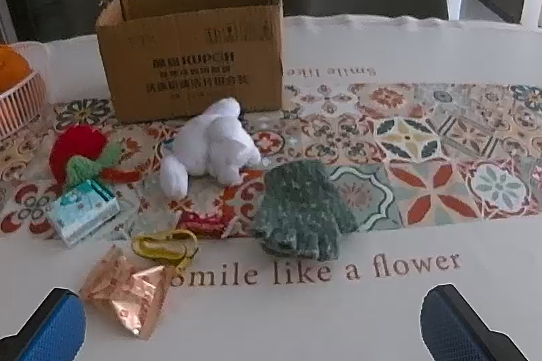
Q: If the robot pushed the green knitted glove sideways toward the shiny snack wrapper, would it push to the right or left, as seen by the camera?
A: Left.
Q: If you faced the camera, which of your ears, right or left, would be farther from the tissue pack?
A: Left.
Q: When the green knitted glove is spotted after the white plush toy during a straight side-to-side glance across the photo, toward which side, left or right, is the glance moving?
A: Right.
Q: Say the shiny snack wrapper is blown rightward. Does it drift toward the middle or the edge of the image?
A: The middle.
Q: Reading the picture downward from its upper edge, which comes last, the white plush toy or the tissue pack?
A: The tissue pack.
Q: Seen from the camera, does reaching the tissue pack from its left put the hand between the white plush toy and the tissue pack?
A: No.
